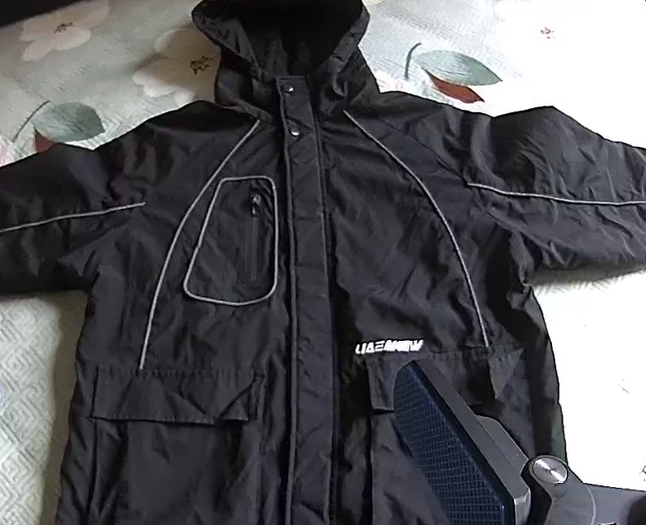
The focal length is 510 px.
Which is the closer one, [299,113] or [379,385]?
[379,385]

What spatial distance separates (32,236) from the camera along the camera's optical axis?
0.571 meters

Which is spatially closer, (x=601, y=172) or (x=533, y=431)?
(x=533, y=431)

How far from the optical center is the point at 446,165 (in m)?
0.629

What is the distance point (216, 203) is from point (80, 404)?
11.32 inches

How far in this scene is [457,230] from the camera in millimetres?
588

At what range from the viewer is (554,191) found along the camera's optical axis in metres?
0.613

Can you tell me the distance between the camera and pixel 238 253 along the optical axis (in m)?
0.587

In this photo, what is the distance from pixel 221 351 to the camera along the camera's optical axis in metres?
0.527

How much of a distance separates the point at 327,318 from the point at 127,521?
299mm

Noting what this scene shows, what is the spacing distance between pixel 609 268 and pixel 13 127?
35.68 inches

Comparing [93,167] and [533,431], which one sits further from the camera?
[93,167]

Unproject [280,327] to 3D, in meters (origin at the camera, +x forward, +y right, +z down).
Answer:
(0.542, -0.044, 0.069)

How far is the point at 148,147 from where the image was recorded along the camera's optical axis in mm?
641

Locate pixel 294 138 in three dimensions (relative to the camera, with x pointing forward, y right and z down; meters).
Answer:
(0.642, -0.033, -0.158)

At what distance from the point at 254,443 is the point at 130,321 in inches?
7.72

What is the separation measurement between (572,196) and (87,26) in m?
0.864

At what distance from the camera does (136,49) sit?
76.9 cm

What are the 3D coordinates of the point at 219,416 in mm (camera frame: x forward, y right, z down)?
(494, -98, 157)

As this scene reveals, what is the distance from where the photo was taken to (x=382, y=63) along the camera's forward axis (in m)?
0.738

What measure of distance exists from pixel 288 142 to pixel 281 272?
0.579 ft
